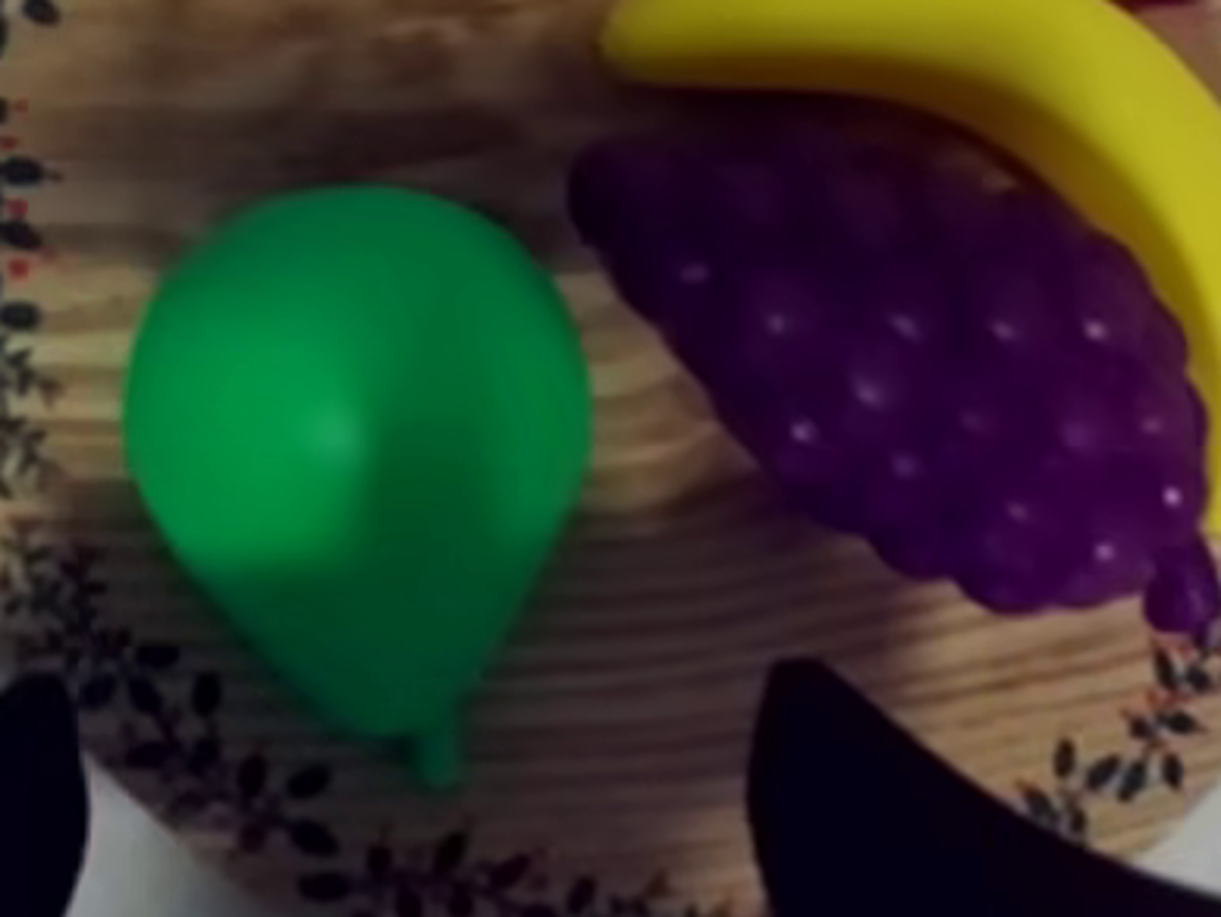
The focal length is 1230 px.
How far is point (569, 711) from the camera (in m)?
0.198
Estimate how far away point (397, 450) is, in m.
0.145
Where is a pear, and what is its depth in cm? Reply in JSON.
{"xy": [365, 456], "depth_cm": 14.4}
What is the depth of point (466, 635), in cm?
15.9
